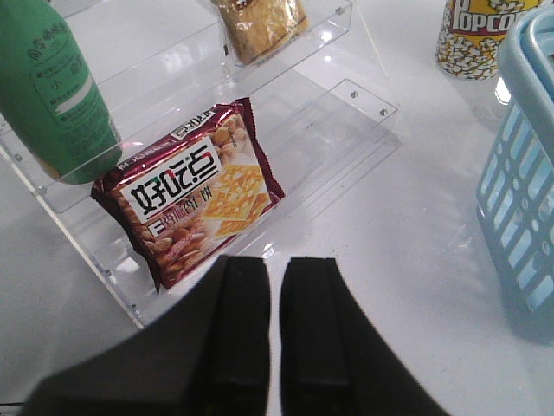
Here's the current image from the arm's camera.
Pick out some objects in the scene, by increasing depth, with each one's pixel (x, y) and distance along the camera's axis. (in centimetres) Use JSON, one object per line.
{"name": "green bottle", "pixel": [50, 97], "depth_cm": 27.9}
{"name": "blue plastic basket", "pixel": [515, 191], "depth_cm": 34.2}
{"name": "red snack package", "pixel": [206, 183], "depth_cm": 35.4}
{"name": "brown snack package", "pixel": [255, 29], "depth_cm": 38.9}
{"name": "yellow popcorn can", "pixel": [471, 34], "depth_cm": 50.1}
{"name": "clear acrylic tray", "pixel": [312, 136], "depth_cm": 50.8}

